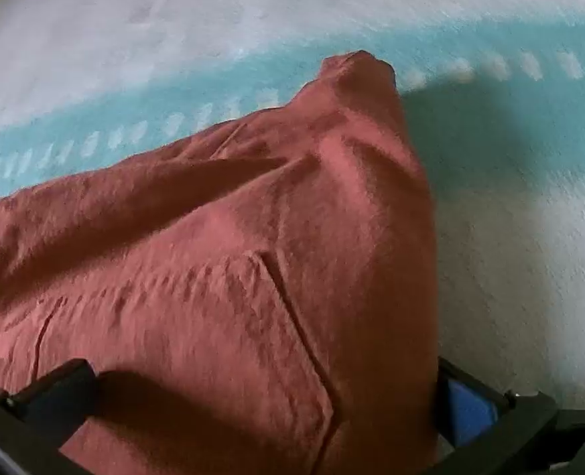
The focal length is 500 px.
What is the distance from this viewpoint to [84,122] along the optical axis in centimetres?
28.5

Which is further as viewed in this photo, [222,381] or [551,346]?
[551,346]

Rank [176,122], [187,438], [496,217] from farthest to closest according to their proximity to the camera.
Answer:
1. [176,122]
2. [496,217]
3. [187,438]

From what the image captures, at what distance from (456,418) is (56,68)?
0.361 m

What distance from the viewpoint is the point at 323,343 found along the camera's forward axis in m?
0.117

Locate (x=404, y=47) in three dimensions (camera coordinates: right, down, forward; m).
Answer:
(0.056, -0.094, 0.232)

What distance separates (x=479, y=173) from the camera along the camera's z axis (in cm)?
18.6

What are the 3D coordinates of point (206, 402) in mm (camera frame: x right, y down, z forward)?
(-21, 42, 121)

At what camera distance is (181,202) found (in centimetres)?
16.4

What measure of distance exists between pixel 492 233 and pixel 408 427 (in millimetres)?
88

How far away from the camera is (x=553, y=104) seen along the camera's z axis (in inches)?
7.48

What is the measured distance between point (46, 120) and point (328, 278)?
0.868 ft

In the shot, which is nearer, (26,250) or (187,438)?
(187,438)

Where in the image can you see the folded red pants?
(177, 272)

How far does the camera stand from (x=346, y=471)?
108 millimetres

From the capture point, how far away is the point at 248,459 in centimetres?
11.3

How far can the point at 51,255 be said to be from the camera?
16.3 centimetres
